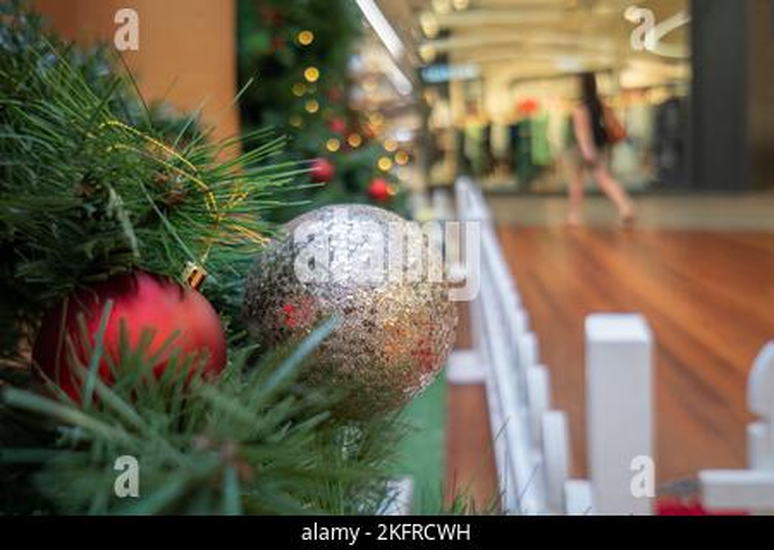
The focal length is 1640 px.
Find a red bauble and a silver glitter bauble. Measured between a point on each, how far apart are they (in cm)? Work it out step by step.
Red bauble: at (138, 320), depth: about 68.8 cm
Silver glitter bauble: at (362, 299), depth: about 77.6 cm
Gap in the image plane: about 9.3 cm
Depth gap = 77.6 - 68.8 = 8.8 cm
Total distance = sqrt(gap in the image plane^2 + depth gap^2) = sqrt(9.3^2 + 8.8^2) = 12.8 cm
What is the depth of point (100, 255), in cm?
69.6
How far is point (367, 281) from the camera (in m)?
0.776
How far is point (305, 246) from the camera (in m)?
0.785
